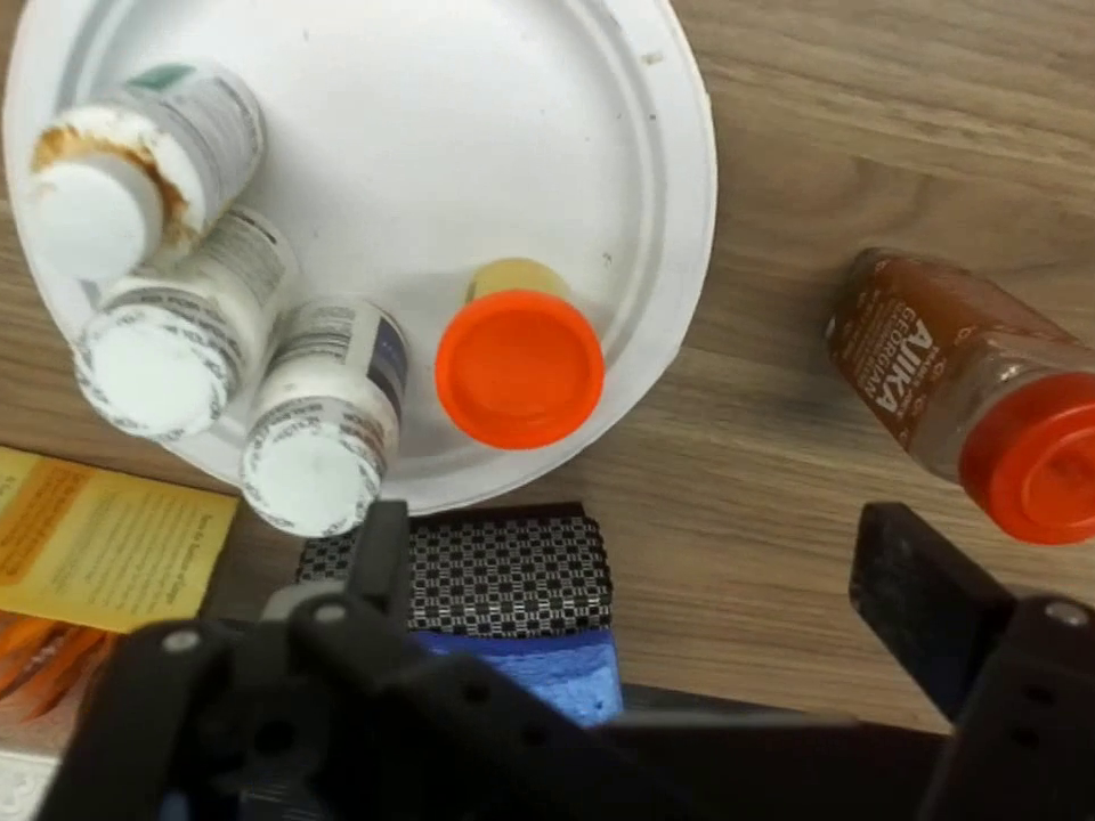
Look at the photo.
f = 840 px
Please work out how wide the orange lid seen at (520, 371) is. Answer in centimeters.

5.1cm

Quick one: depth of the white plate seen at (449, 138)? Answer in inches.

10.5in

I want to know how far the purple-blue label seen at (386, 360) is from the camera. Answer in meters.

0.270m

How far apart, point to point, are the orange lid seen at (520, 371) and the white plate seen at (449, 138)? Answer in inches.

3.2in

